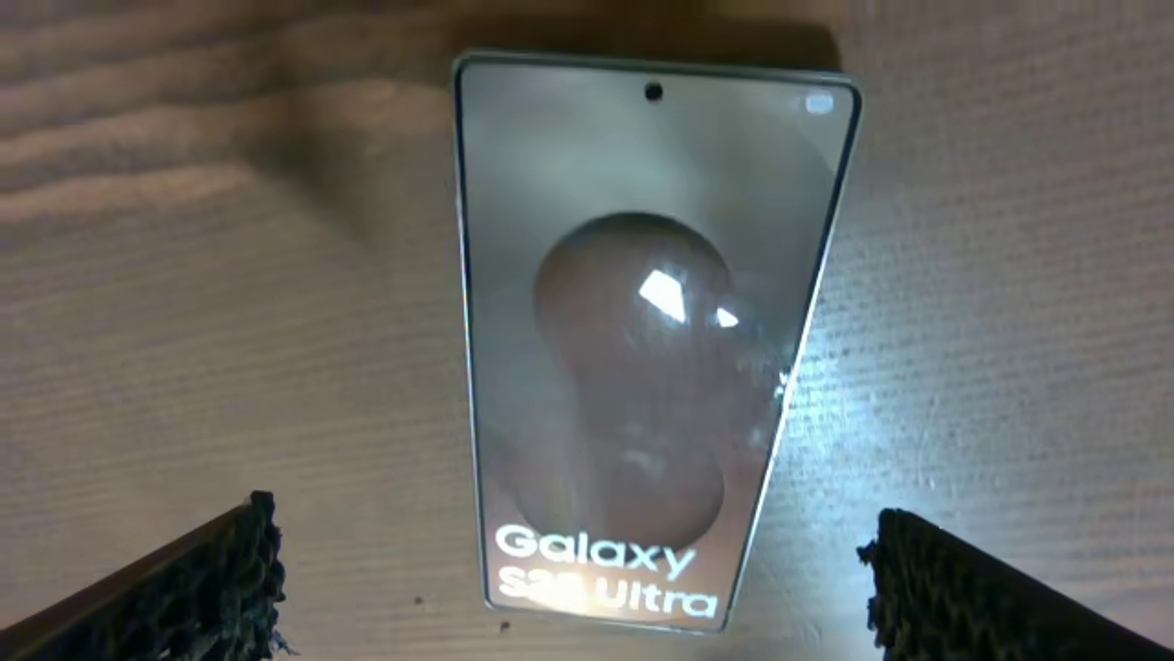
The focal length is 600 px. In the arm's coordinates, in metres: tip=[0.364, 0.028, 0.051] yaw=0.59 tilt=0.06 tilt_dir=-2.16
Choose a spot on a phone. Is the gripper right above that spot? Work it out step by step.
Phone: pixel (642, 368)
Going straight down, the gripper lands at: (599, 366)
Gap right in the image ≈ 0.011 m
Gap up in the image ≈ 0.000 m
Image right, in the arm's axes = (cos(yaw), sin(yaw)) = (cos(0.59), sin(0.59)) = (0.831, 0.556)
Image up, in the arm's axes = (-sin(yaw), cos(yaw)) = (-0.556, 0.831)
Move = gap right × image right + gap up × image up = 0.011 × (0.831, 0.556) + 0.000 × (-0.556, 0.831) = (0.009, 0.006) m
New position = tip + move = (0.364, 0.028) + (0.009, 0.006) = (0.373, 0.034) m
Distance to move = √(0.009² + 0.006²) = 0.011 m
Lined up (within 0.02 m)? 0.011 < 0.02, so yes
